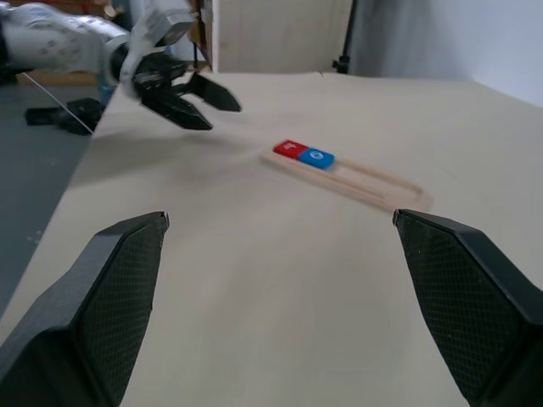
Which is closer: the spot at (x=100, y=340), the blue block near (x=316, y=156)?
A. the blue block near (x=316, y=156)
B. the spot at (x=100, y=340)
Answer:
B
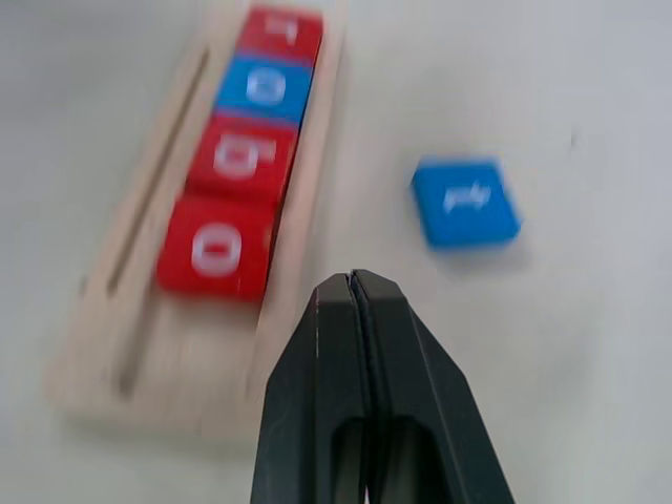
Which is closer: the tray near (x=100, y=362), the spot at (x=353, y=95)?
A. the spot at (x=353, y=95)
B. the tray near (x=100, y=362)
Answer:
B
